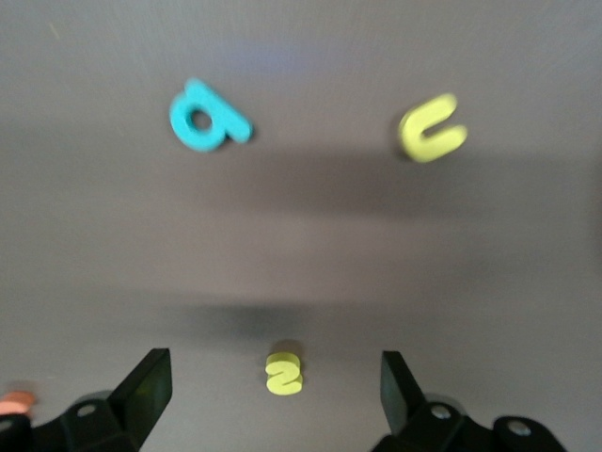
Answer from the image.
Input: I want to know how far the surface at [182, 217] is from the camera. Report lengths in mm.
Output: 178 mm
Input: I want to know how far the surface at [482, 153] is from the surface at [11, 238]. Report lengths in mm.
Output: 234 mm
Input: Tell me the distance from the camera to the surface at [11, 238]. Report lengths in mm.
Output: 182 mm
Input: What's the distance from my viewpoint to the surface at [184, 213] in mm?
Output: 178 mm
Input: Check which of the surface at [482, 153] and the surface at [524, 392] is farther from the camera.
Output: the surface at [524, 392]
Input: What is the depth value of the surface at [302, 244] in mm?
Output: 183 mm
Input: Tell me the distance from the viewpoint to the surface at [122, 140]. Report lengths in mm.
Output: 165 mm
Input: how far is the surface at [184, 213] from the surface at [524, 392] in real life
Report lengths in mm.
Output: 222 mm
